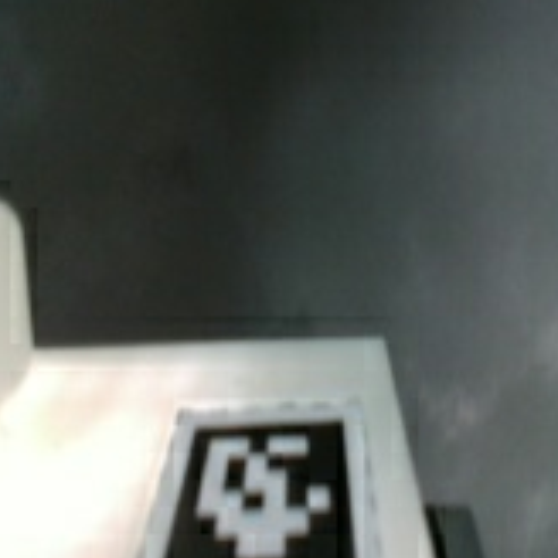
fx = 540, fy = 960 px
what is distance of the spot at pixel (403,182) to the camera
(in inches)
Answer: 5.3
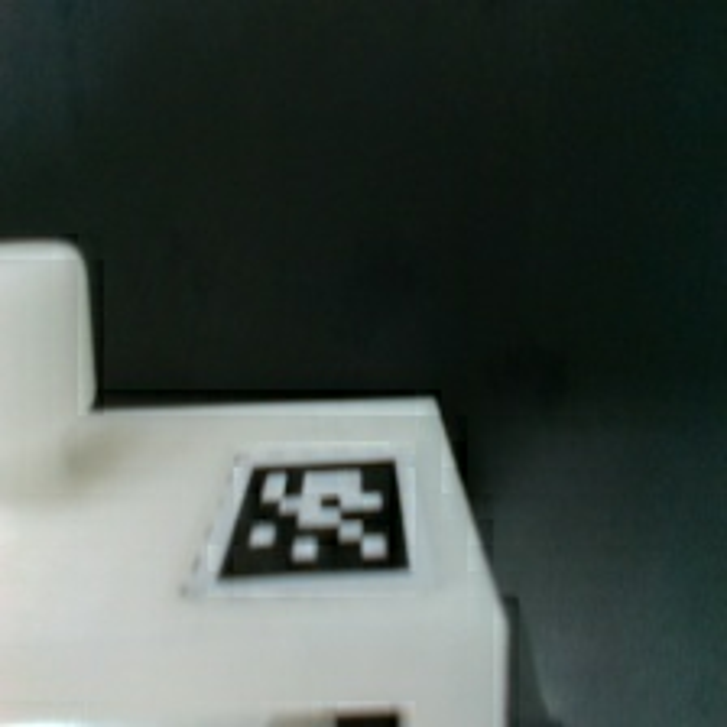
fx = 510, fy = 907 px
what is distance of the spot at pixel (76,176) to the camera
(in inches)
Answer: 3.3
